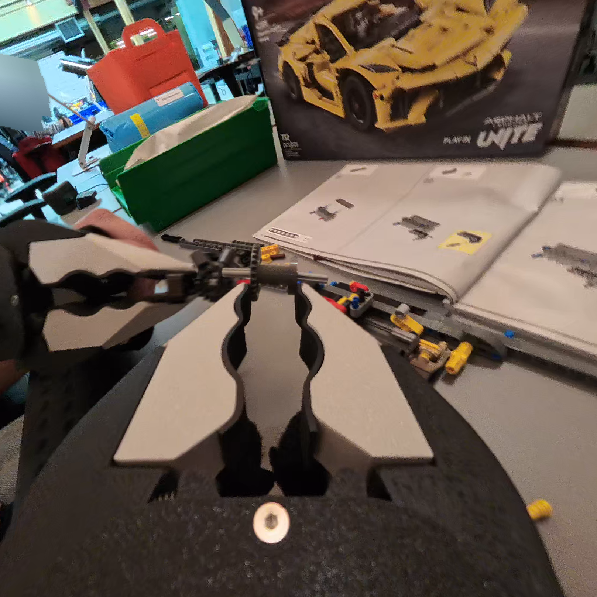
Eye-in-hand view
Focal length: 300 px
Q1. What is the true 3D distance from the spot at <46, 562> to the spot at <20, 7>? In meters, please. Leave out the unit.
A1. 7.558

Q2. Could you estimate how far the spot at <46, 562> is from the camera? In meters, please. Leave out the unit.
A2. 0.042

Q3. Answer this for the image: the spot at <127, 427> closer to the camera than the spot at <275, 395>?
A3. yes

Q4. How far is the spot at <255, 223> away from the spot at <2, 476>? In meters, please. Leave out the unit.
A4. 1.480

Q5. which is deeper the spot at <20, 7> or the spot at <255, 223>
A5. spot at <20, 7>

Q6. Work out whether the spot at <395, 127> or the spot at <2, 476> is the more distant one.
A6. spot at <2, 476>

